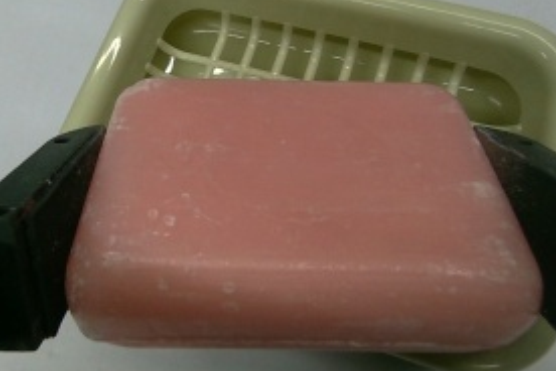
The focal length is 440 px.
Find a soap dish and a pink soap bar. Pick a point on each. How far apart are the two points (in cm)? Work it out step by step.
Soap dish: at (218, 19), depth ≈ 13.4 cm
Pink soap bar: at (299, 220), depth ≈ 6.7 cm
Gap in the image plane ≈ 5.1 cm
Depth gap = 13.4 - 6.7 = 6.7 cm
Straight-line distance = sqrt(gap in the image plane^2 + depth gap^2) = sqrt(5.1^2 + 6.7^2) = 8.4 cm
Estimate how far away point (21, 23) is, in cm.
16.8
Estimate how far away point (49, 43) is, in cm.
16.3
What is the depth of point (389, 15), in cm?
11.4
